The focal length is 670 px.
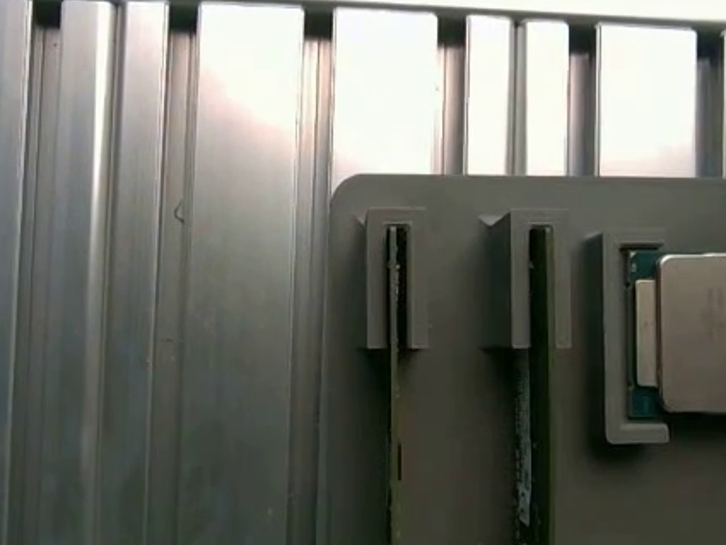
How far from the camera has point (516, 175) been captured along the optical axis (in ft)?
0.67

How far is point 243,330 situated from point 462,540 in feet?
0.28

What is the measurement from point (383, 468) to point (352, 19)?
0.13 metres

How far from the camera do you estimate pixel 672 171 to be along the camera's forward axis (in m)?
0.20

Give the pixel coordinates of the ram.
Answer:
(397,421)

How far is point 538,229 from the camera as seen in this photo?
16.9 centimetres

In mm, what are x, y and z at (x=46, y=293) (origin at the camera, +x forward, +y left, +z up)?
(193, 91, -6)

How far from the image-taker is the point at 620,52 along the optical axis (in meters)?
0.21

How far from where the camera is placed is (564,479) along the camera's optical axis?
0.605 feet

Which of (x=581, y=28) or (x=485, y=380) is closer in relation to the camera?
(x=485, y=380)

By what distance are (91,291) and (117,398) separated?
0.105 ft

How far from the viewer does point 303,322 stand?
19.5cm

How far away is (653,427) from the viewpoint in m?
0.18

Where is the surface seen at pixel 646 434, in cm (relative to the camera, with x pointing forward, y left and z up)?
(17.7, -7.6, -4.3)

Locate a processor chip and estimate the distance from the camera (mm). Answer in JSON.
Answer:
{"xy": [721, 335], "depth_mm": 178}

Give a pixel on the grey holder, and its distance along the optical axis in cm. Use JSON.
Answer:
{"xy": [467, 489], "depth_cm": 18.3}

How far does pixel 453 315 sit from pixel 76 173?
0.12m

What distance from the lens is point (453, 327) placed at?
189mm
